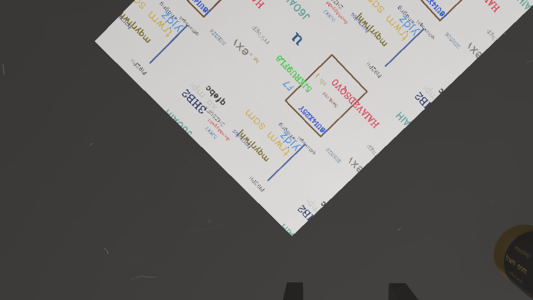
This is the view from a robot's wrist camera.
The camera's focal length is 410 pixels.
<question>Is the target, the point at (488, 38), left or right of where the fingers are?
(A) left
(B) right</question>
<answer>(B)</answer>
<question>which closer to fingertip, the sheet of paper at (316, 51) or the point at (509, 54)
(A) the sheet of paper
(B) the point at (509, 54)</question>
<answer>(A)</answer>
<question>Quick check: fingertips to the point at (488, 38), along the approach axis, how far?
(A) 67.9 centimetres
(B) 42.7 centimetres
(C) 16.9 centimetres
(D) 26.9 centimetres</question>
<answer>(C)</answer>
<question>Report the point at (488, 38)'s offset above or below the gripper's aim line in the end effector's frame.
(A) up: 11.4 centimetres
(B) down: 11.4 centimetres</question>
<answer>(A)</answer>
